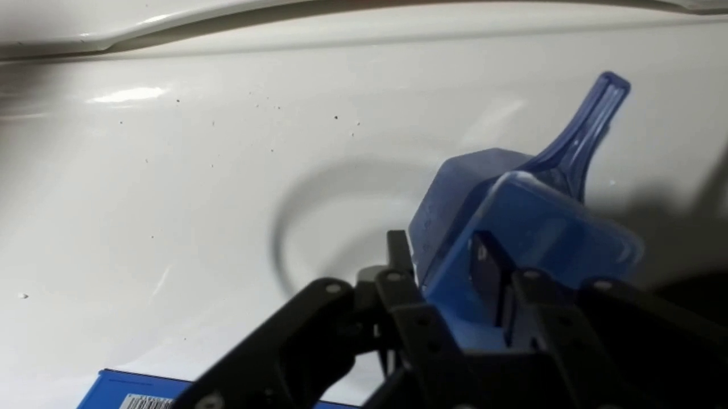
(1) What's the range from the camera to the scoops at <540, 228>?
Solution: About 6.8 in from the camera.
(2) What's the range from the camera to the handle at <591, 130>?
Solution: About 9.8 in from the camera.
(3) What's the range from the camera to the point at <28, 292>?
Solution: About 9.6 in from the camera.
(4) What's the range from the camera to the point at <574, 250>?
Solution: About 6.8 in from the camera.
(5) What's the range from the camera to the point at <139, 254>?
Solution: About 9.6 in from the camera.
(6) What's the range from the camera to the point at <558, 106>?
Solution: About 9.6 in from the camera.
